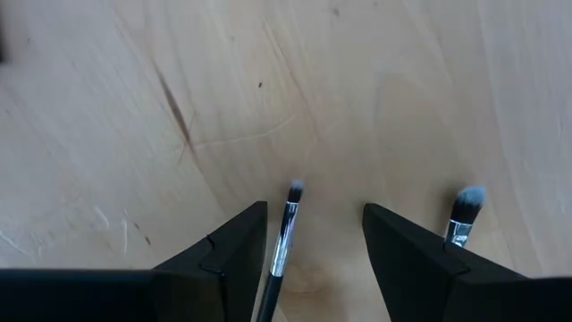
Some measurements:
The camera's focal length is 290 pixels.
the thin dark-handled paintbrush near 285,234 horizontal side vs hand: left
gripper-frame up/down to the thin dark-handled paintbrush near 285,234 (inches; positive means up): -0.3
